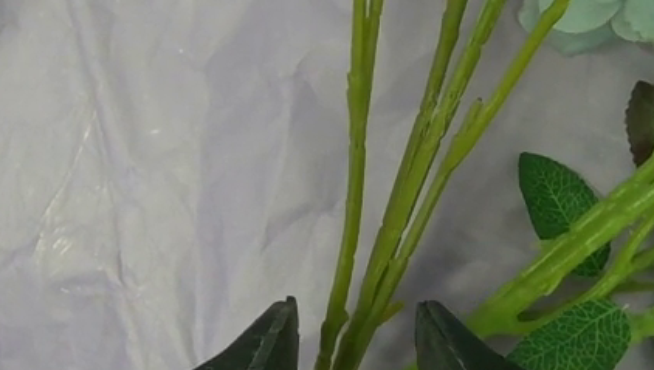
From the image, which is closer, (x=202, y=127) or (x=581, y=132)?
(x=581, y=132)

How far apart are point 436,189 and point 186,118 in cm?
7.1

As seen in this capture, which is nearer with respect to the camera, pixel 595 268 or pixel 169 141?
pixel 595 268

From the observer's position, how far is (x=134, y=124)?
0.622 feet

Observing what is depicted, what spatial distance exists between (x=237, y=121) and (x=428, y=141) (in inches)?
2.33

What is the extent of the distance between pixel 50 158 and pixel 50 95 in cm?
1.8

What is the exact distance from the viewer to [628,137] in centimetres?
15.4

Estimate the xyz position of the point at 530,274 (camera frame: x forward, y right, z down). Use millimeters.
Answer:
(141, 43, 19)

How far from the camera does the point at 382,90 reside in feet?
0.557

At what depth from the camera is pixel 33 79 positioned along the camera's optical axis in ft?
0.640

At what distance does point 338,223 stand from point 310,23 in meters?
0.052

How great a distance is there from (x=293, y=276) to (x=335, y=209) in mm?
22

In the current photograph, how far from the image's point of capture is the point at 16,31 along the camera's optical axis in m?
0.194

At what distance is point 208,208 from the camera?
18.6cm

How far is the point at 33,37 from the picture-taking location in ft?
0.634

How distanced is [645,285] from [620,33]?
55mm

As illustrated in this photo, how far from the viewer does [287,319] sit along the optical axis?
135 mm

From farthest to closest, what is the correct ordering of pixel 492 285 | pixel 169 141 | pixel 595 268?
pixel 169 141 > pixel 492 285 > pixel 595 268

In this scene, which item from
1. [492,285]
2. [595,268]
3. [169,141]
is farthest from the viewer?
[169,141]

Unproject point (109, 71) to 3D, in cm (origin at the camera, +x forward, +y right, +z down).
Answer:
(19.0, -6.1, -3.2)

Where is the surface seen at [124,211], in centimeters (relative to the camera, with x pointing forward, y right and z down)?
(19.3, -5.6, 0.7)

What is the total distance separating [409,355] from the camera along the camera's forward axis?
174 millimetres
